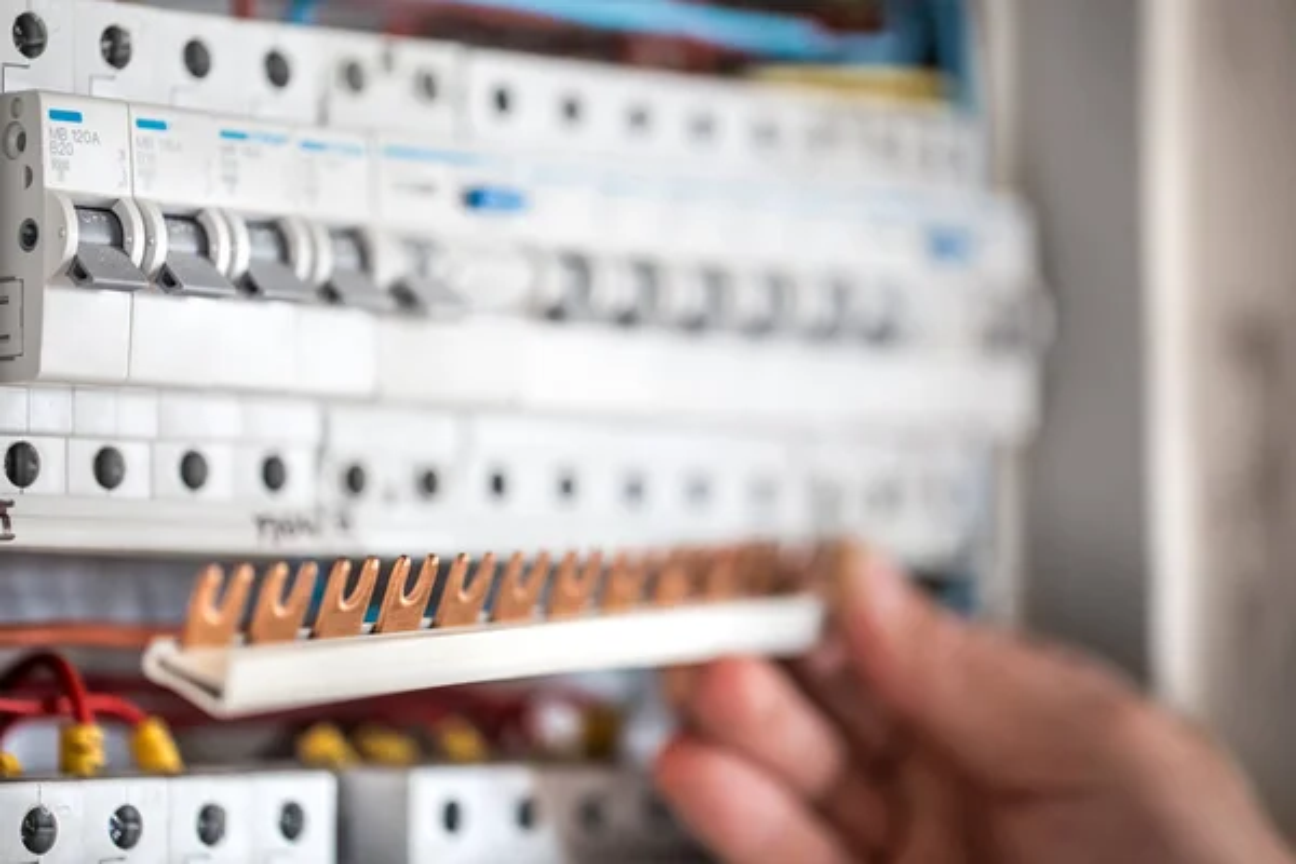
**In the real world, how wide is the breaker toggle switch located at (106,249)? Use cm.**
1.4 cm

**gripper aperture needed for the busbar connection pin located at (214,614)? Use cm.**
1.1 cm

